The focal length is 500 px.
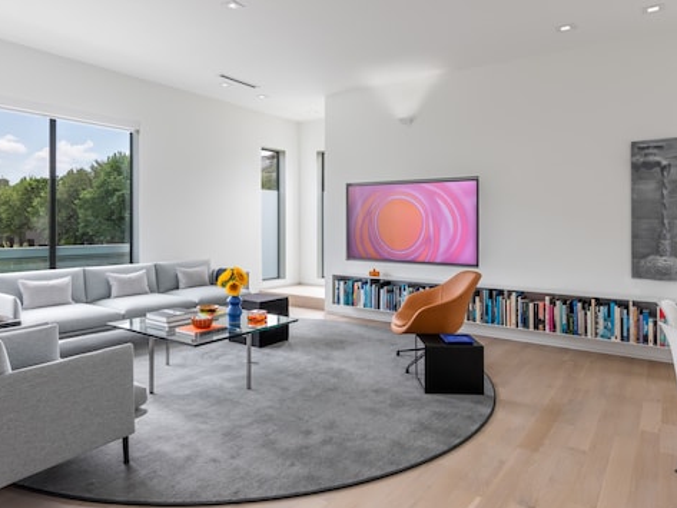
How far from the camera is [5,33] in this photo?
4.75m

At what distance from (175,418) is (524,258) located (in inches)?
155

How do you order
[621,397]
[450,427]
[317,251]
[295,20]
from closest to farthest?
1. [450,427]
2. [621,397]
3. [295,20]
4. [317,251]

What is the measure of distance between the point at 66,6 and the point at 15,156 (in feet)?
6.11

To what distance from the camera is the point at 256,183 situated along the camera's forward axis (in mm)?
7857

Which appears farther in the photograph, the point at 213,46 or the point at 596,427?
the point at 213,46

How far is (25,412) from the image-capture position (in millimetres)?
2087

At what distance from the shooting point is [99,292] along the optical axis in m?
5.35

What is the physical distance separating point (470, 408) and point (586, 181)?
2.89m

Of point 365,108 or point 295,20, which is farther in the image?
point 365,108

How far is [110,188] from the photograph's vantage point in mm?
6035

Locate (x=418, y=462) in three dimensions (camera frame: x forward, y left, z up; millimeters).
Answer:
(2600, -425, -1111)

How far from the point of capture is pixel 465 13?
4260 mm

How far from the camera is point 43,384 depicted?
2142mm

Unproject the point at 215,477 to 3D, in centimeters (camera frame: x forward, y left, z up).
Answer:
(243, 61, -111)

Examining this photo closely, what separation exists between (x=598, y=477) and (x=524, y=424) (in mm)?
683

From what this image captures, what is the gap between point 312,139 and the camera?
28.1 ft

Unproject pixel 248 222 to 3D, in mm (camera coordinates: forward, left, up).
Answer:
(7735, 1409, 487)

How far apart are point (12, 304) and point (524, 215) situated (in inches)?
197

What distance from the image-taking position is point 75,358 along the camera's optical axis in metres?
2.28

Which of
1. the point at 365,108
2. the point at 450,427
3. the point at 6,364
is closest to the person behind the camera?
the point at 6,364

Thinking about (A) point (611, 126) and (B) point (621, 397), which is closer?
(B) point (621, 397)

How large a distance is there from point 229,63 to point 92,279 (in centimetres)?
282
